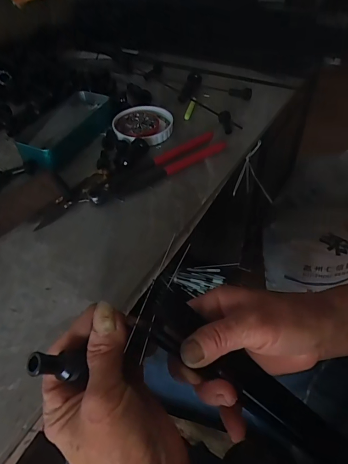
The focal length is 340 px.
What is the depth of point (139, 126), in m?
0.517
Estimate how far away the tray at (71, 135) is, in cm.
49.5
